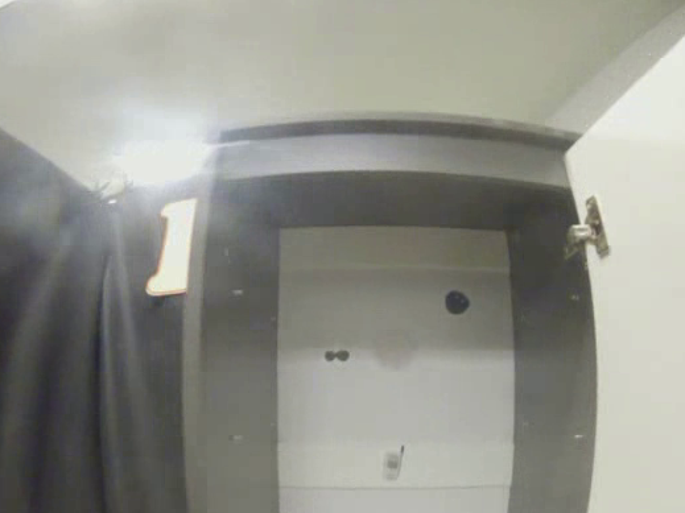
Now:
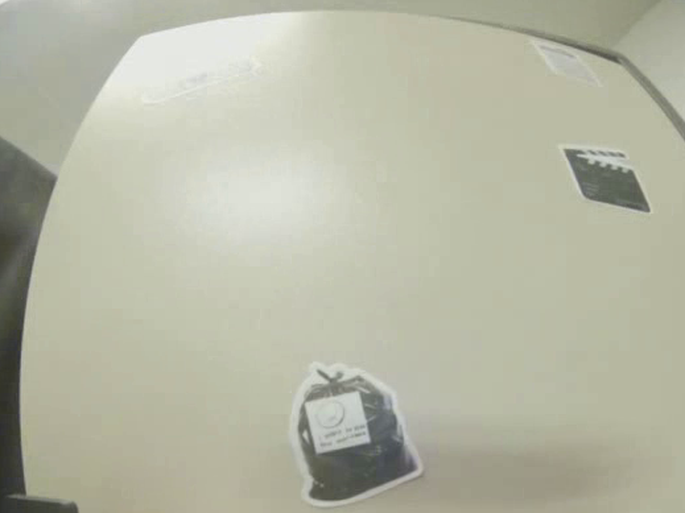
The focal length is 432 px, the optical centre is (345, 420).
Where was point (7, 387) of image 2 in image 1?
[51, 386]
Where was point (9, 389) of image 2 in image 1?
[54, 388]
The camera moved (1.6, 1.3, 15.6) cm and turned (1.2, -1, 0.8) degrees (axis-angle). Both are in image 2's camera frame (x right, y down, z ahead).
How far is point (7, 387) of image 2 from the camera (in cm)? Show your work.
Match in image 1: (51, 386)
Lens distortion: too large to triangulate
Estimated depth ≈ 62.2 cm
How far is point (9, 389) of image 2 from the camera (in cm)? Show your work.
Match in image 1: (54, 388)
Lens distortion: too large to triangulate
Estimated depth ≈ 62.8 cm
